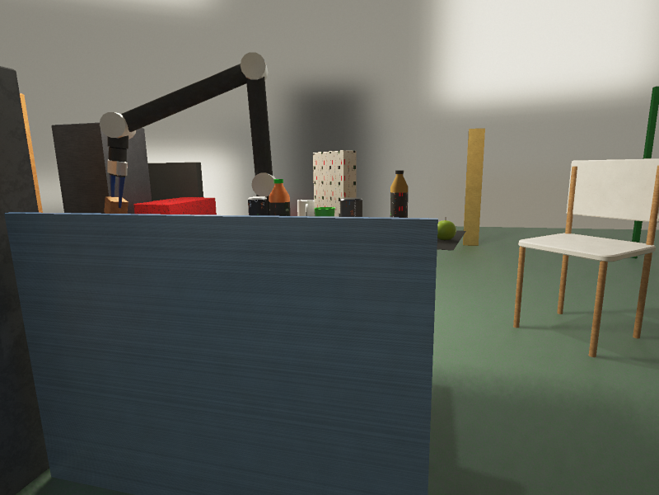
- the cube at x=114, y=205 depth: 1.35 metres.
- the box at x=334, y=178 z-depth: 1.40 metres.
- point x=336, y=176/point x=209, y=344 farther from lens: Point x=336, y=176.
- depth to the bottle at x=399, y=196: 1.45 metres.
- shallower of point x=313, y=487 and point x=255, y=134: Point x=313, y=487.
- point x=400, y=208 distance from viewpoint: 1.46 metres.
